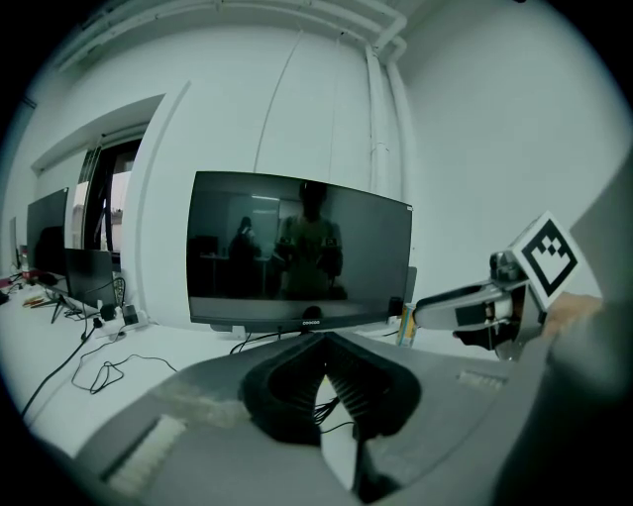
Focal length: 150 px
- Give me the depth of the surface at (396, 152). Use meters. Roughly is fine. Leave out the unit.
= 0.66
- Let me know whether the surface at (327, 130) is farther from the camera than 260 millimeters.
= Yes
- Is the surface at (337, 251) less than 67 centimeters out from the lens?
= Yes
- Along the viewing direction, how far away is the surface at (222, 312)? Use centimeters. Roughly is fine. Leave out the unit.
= 31
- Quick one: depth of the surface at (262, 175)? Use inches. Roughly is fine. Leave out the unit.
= 12
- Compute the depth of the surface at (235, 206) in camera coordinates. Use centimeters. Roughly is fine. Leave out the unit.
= 30
